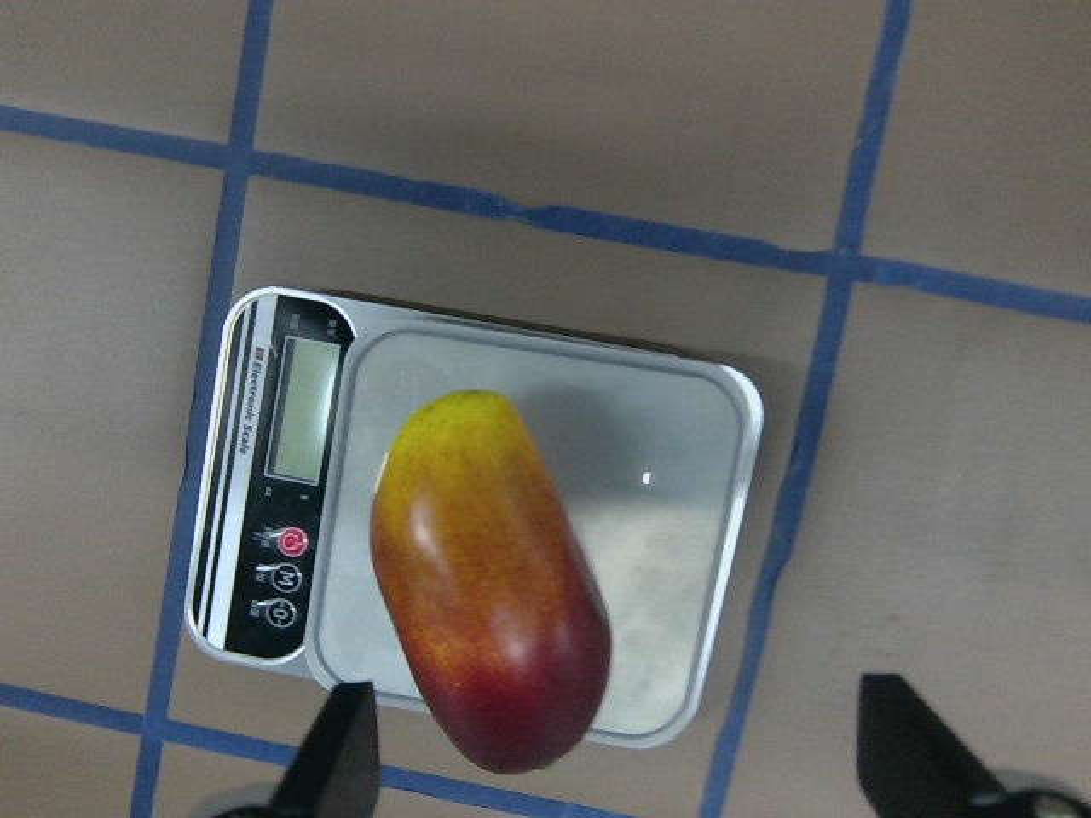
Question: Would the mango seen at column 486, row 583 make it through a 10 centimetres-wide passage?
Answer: Yes

